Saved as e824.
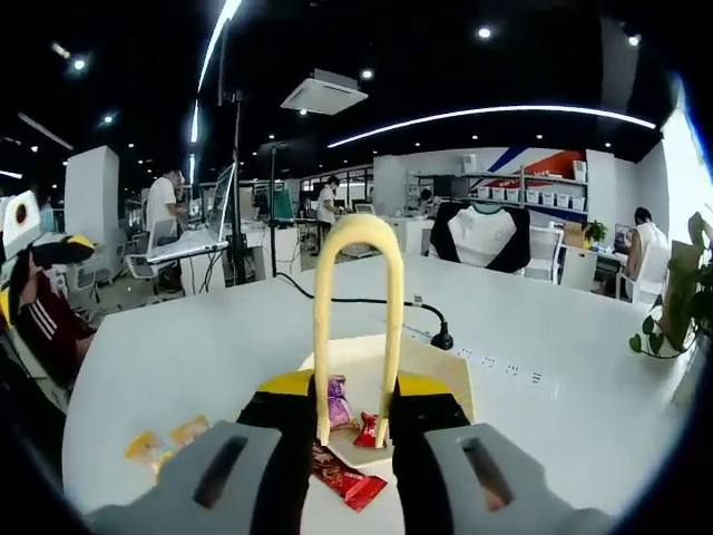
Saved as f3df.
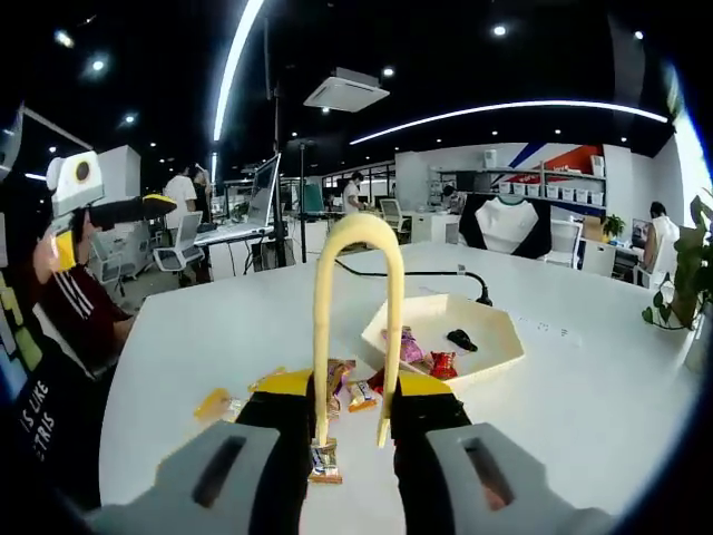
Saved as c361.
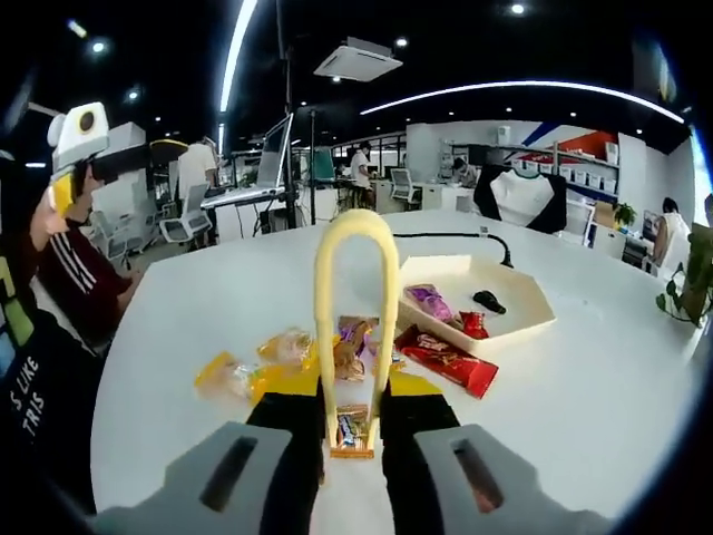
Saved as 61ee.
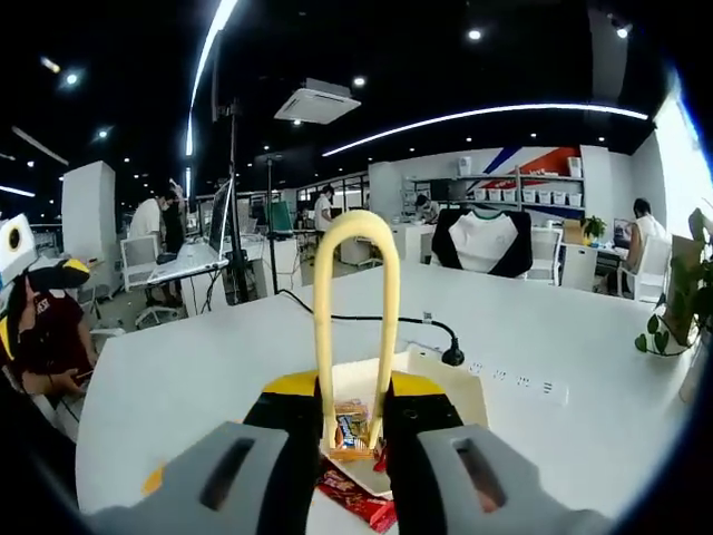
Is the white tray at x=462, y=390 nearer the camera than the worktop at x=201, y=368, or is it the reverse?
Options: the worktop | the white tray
the white tray
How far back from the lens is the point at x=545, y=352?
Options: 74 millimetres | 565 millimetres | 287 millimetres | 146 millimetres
287 millimetres
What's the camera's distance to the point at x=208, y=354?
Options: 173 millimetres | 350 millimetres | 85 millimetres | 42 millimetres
350 millimetres
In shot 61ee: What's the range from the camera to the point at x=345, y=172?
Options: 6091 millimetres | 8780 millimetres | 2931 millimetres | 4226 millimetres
6091 millimetres
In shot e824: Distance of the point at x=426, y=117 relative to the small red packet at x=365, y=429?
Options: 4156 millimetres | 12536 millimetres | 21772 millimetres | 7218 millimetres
4156 millimetres
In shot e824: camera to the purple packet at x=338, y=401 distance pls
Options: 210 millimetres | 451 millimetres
210 millimetres
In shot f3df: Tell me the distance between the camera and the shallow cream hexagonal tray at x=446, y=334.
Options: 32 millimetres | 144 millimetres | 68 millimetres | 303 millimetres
303 millimetres
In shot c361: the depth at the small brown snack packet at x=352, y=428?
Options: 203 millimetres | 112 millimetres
112 millimetres
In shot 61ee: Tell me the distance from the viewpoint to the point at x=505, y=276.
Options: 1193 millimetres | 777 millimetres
777 millimetres
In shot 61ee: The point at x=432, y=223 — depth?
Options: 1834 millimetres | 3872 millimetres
3872 millimetres
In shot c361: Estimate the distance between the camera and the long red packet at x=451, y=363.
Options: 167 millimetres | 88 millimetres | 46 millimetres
167 millimetres
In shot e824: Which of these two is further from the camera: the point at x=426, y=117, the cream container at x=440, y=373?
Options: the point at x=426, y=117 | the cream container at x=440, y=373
the point at x=426, y=117
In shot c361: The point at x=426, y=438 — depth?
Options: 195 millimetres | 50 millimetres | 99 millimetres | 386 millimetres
50 millimetres
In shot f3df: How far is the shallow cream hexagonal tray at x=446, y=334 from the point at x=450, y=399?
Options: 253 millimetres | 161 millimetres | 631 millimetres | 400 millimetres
253 millimetres
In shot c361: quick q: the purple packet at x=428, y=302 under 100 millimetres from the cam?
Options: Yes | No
No
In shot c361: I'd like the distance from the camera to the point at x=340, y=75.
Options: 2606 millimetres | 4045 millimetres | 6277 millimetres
2606 millimetres
